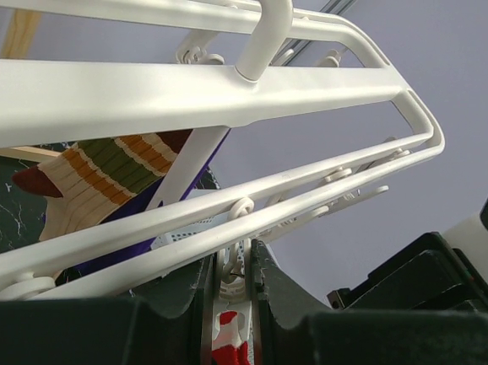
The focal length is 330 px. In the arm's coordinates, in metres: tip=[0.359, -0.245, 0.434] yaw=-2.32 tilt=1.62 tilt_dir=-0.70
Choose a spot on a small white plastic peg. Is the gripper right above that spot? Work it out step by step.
Small white plastic peg: at (234, 282)
Going straight down, the gripper lands at: (234, 247)
Gap right in the picture ≈ -0.004 m
Gap up in the picture ≈ -0.023 m
Picture right, in the arm's axes = (cos(yaw), sin(yaw)) = (cos(-2.32), sin(-2.32)) = (-0.681, -0.732)
Picture up, in the arm's axes = (-sin(yaw), cos(yaw)) = (0.732, -0.681)
Move = gap right × picture right + gap up × picture up = -0.004 × (-0.681, -0.732) + (-0.023) × (0.732, -0.681) = (-0.014, 0.019) m
New position = tip + move = (0.359, -0.245) + (-0.014, 0.019) = (0.345, -0.226) m
Distance to move = √((-0.014)² + 0.019²) = 0.024 m
Lined up (within 0.02 m)? 0.024 ≥ 0.02, so no
